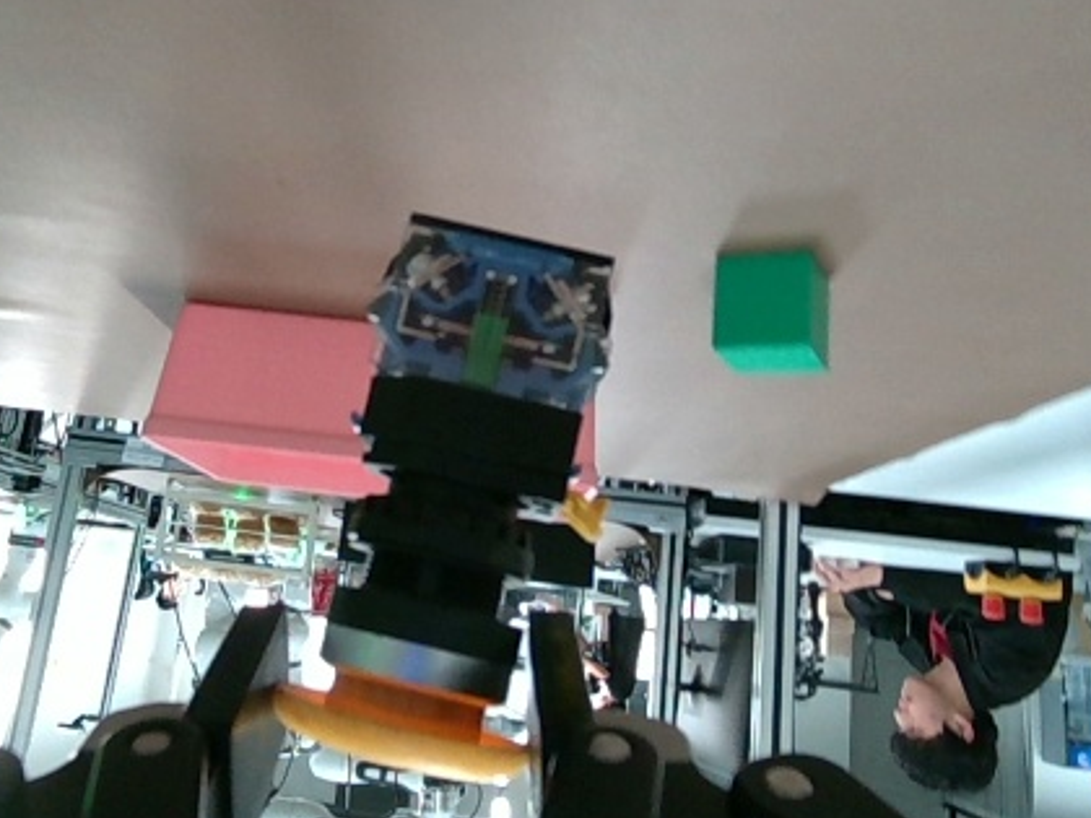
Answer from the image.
<question>If this photo were cropped to just its left half, would most of the green cube at (767, 294) survive the crop? Return JSON.</question>
<answer>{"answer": "no"}</answer>
<question>Pulling the green cube at (767, 294) to centre it in the picture: is the leading edge its right or left side? Return JSON.</question>
<answer>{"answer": "left"}</answer>
